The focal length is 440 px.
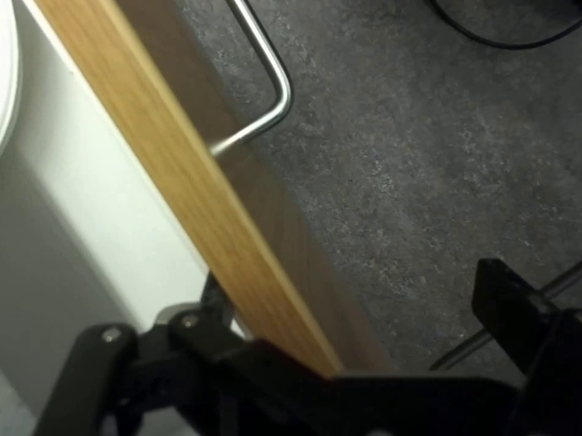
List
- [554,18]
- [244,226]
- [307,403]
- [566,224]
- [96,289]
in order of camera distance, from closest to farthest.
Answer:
[307,403]
[244,226]
[96,289]
[554,18]
[566,224]

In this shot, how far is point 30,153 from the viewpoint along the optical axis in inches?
7.20

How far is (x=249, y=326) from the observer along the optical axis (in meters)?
0.138

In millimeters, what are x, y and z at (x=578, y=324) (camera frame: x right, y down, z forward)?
(71, 27, 115)

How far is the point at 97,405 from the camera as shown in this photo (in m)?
0.083

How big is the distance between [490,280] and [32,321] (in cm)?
18.6

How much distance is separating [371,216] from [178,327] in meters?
0.851

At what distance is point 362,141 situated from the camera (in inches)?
35.74

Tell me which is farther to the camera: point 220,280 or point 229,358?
point 220,280

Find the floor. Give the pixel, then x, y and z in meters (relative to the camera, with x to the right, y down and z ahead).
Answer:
(372, 182), at (0.166, -0.073, 0.924)

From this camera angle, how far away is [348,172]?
92.0 cm

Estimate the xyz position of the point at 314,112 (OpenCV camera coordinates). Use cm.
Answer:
(4.7, -21.1, 89.7)

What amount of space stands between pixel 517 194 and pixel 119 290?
91.2 centimetres

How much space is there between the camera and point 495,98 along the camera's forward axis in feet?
2.928

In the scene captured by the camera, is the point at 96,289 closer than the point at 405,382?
No

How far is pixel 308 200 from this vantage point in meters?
0.931

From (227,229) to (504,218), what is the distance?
92.8cm

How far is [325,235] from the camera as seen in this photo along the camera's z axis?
94.5 centimetres

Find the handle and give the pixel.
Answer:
[265,49]
